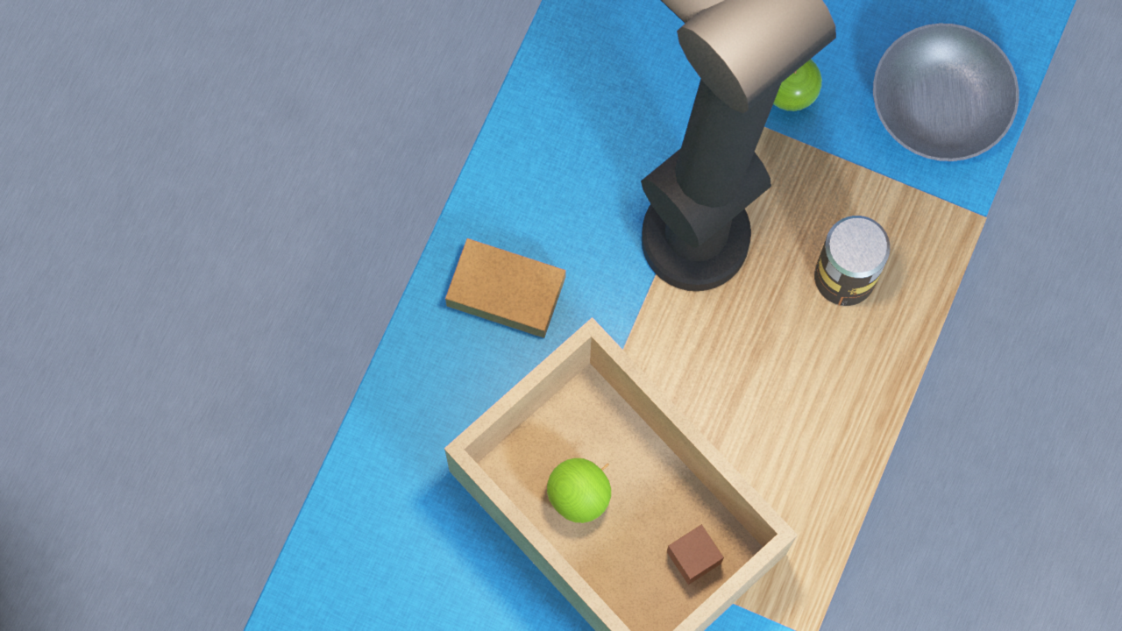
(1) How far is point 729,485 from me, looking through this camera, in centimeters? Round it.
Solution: 247 cm
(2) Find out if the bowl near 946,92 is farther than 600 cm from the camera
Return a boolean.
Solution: false
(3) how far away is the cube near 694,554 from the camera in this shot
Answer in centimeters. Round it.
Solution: 252 cm
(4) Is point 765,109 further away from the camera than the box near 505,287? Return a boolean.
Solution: false
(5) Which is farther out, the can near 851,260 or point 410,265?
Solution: point 410,265
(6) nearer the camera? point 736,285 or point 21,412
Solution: point 736,285
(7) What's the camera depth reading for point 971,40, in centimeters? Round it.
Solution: 268 cm
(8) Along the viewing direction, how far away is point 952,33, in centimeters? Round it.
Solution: 268 cm
